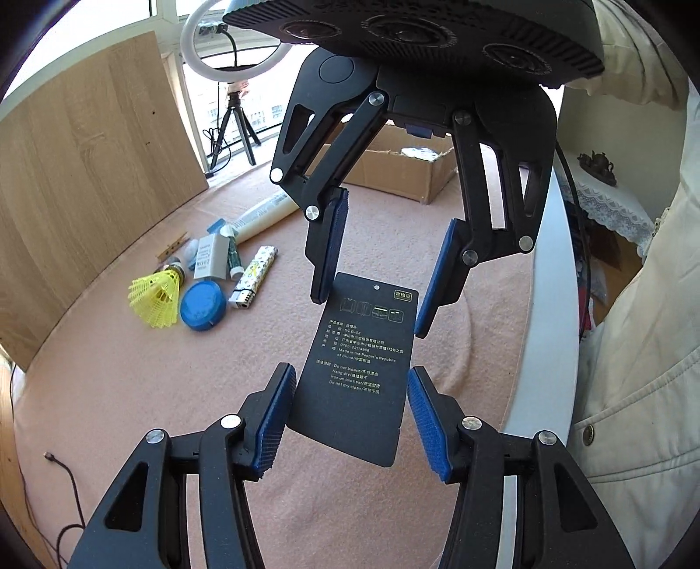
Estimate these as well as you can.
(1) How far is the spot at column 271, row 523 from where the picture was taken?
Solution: 4.7 inches
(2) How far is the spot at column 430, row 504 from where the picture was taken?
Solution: 4.9 inches
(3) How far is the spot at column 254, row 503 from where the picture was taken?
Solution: 5.1 inches
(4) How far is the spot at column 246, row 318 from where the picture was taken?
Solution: 9.1 inches
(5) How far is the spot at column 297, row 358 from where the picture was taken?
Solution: 8.0 inches
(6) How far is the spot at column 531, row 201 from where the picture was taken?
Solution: 3.8 inches
